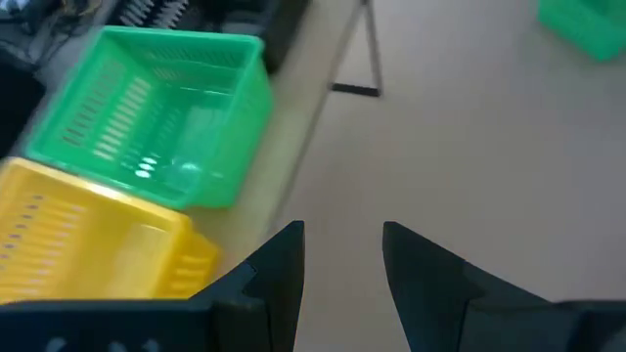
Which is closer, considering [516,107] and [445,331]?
[445,331]

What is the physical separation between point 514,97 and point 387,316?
264 millimetres

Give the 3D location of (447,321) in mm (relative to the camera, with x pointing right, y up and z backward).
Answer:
(27, -29, -65)

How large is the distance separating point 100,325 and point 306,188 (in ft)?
1.111

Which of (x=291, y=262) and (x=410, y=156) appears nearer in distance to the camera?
(x=291, y=262)

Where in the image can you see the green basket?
(160, 137)

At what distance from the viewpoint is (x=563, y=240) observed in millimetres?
282

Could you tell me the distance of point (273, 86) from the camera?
24.8 centimetres

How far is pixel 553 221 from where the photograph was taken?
0.947 feet

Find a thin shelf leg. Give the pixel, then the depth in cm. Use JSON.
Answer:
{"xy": [372, 49], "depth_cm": 41.0}

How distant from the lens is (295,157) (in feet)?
0.746

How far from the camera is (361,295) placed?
31.7 centimetres

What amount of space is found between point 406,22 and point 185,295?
1.313 feet

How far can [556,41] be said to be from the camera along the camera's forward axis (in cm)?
34.2

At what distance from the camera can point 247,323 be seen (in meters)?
0.047

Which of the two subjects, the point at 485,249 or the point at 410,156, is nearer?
the point at 485,249

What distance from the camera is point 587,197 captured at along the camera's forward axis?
287 millimetres

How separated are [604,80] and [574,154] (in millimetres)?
86

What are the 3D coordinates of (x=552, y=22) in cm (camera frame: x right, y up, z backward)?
(26.0, 17.1, -34.4)

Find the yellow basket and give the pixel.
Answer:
(88, 240)
